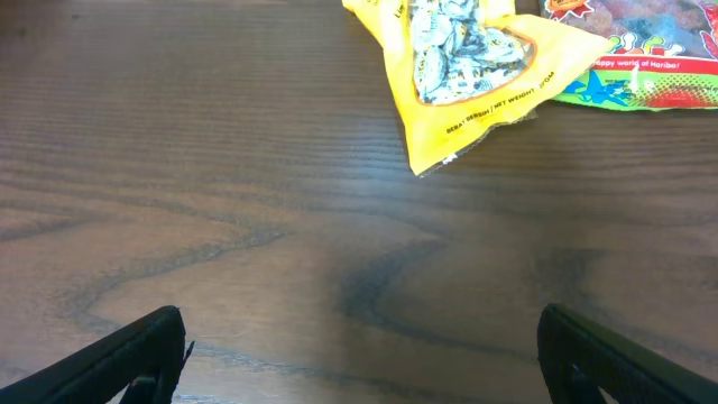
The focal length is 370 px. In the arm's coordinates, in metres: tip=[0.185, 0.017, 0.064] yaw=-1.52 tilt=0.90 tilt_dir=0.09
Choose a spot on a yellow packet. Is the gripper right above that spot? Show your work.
Yellow packet: pixel (479, 61)
Spot straight below the gripper: (363, 356)
Offset right in the image ≈ 0.061 m
Offset up in the image ≈ 0.137 m
Image right, in the arm's axes = (cos(yaw), sin(yaw)) = (cos(-1.52), sin(-1.52)) = (0.051, -0.999)
Image up, in the arm's axes = (-sin(yaw), cos(yaw)) = (0.999, 0.051)
Move = offset right × image right + offset up × image up = 0.061 × (0.051, -0.999) + 0.137 × (0.999, 0.051) = (0.140, -0.054) m
Target = tip + move = (0.185, 0.017) + (0.140, -0.054) = (0.325, -0.037) m
Distance to move = √(0.140² + (-0.054)²) = 0.150 m
Lined up (within 0.02 m)? 0.150 ≥ 0.02, so no
